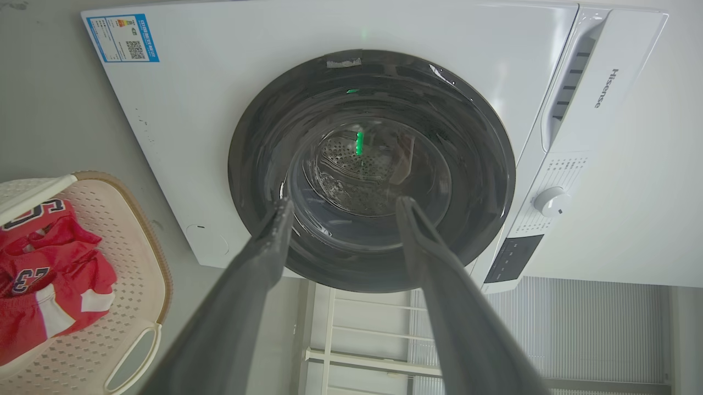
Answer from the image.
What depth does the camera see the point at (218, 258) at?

approx. 72.5 centimetres

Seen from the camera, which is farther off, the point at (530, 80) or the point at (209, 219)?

the point at (209, 219)

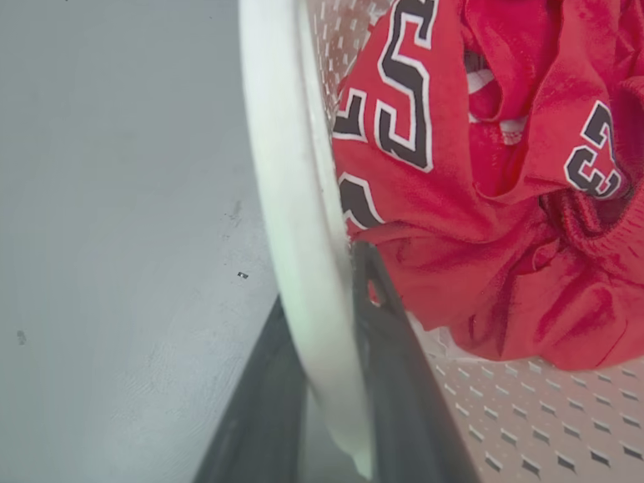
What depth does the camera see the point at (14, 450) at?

approx. 43.5 centimetres

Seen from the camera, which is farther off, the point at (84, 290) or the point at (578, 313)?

the point at (84, 290)

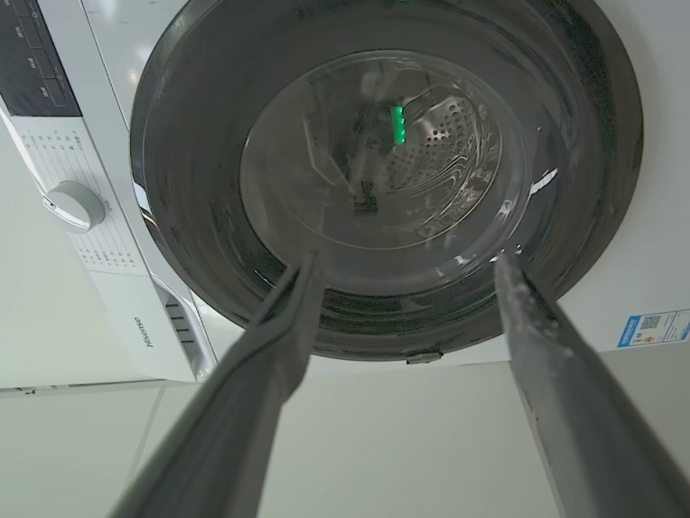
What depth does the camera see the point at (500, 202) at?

approx. 49.4 centimetres

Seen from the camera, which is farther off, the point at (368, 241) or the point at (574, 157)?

the point at (368, 241)

